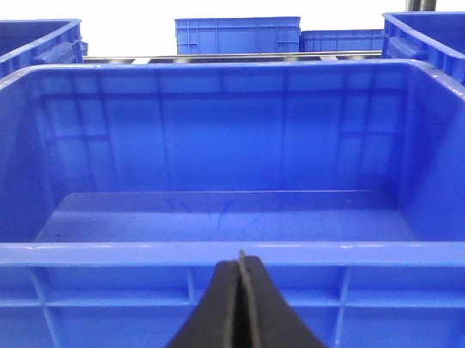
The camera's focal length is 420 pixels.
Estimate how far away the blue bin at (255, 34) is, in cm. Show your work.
Physical size ≈ 42.2 cm
Opposite edges: (176, 36), (299, 34)
Size in pixels = √((299 − 176)² + (36 − 34)²) = 123 px
Distance = focal length × physical size / size in pixels = 420 × 42.2 / 123 = 144.1 cm
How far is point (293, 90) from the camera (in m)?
0.47
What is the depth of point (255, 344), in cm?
7.5
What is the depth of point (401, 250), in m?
0.18
